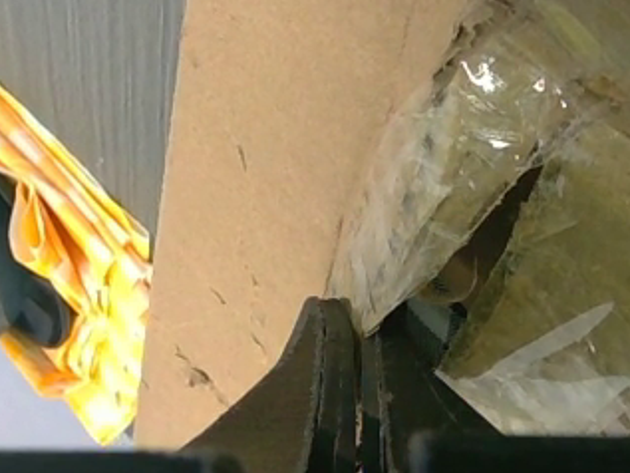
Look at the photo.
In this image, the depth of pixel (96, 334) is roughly 534 millimetres.
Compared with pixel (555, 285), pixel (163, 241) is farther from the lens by 96 millimetres.
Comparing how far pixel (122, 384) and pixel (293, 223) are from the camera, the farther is pixel (122, 384).
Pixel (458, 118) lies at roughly 103 millimetres from the camera.
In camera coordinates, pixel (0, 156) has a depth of 467 millimetres.
